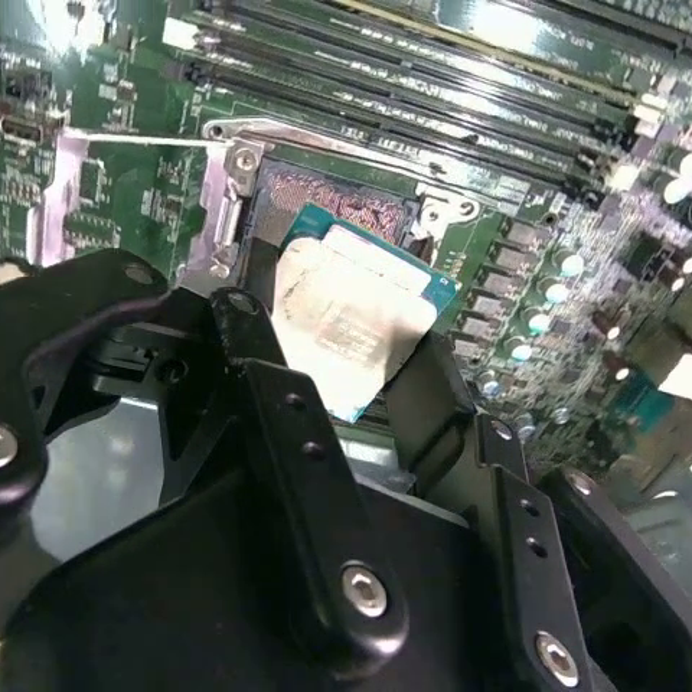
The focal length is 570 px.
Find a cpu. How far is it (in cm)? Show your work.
Location: (349, 325)
Endpoints: (276, 274), (409, 358)
Size in the image = √((409 − 276)² + (358 − 274)²) = 157 px
Real size ≈ 4.4 cm
Distance = focal length × real size ÷ size in the image = 570 × 4.4 ÷ 157 = 16.0 cm
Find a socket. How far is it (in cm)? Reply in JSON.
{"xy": [369, 214], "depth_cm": 21.0}
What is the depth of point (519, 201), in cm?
21.0
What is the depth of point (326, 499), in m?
0.073
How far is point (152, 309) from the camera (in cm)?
10.8
